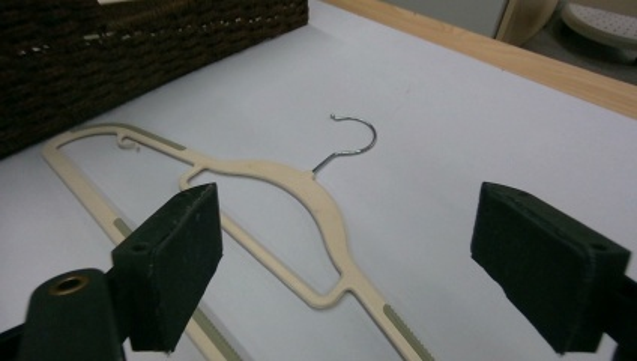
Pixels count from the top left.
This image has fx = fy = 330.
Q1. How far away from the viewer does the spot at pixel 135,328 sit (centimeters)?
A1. 6.6 cm

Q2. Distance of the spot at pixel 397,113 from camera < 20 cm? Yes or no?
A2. No

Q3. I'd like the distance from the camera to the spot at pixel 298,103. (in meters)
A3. 0.316 m

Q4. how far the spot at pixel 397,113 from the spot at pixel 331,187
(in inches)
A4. 4.2 in

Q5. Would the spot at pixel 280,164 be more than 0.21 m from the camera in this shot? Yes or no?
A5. Yes

